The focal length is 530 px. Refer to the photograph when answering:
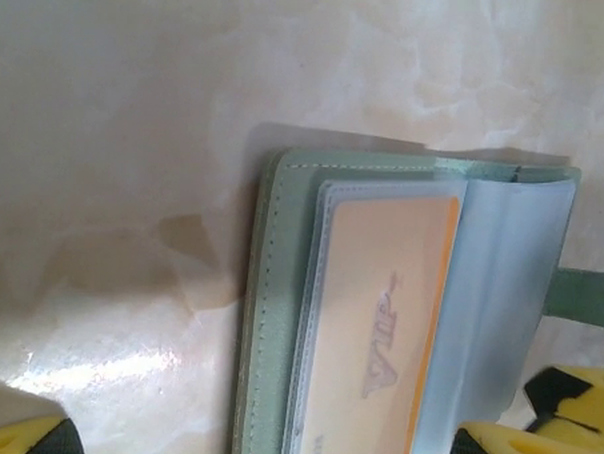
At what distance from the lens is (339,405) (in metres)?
0.128

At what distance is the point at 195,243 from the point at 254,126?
25 mm

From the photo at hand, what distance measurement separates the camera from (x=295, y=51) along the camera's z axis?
0.104 m

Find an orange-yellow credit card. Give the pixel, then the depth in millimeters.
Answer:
(379, 355), 136 millimeters

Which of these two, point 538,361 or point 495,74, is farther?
point 538,361

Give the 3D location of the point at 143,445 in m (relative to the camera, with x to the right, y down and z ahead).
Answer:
(-0.032, 0.044, 0.101)

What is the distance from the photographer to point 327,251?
11.3cm

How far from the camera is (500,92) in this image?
0.164 metres

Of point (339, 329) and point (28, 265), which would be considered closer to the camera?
point (28, 265)

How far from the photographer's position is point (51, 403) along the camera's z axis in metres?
0.085

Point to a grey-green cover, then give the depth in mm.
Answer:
[259,369], 111 mm

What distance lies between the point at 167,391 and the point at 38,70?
6.4 centimetres

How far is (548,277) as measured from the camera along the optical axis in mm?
209

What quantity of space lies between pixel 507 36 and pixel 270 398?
0.122 meters

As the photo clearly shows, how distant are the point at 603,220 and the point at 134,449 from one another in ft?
0.805

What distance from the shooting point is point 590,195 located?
242 mm

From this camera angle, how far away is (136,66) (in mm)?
82

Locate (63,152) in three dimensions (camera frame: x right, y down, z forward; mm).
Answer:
(-36, -11, 77)

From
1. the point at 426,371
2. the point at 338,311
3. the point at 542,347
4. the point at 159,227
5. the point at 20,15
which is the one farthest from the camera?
the point at 542,347
